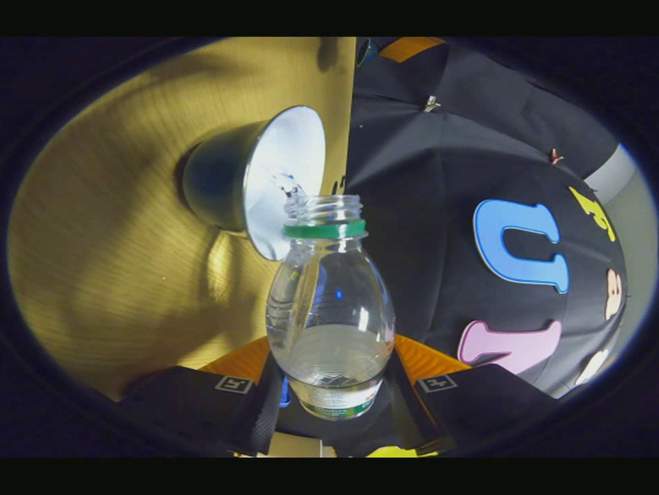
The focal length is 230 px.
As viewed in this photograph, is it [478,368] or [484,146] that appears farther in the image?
[484,146]

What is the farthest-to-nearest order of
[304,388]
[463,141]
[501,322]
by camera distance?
1. [463,141]
2. [501,322]
3. [304,388]

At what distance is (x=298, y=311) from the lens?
8.8 centimetres

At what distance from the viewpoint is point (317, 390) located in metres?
0.09

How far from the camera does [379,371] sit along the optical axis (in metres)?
0.09

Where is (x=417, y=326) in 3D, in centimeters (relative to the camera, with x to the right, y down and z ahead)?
(17.6, 17.9, 38.2)

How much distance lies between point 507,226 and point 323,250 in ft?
1.79

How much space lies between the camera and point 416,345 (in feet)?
0.35

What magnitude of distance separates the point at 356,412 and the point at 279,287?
0.11 meters

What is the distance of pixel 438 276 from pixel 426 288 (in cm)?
4.2

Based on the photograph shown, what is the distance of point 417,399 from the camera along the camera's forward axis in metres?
0.06

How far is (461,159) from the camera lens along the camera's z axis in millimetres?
407

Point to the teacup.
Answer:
[257,179]

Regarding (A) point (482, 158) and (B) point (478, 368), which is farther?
(A) point (482, 158)

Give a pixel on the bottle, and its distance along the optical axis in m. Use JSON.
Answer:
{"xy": [330, 316], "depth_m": 0.086}

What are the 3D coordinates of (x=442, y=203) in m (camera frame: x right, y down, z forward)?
(0.283, -0.128, 0.484)

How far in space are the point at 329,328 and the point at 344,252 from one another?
0.121 feet

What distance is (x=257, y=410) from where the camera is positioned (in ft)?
0.18

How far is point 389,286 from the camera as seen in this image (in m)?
0.44
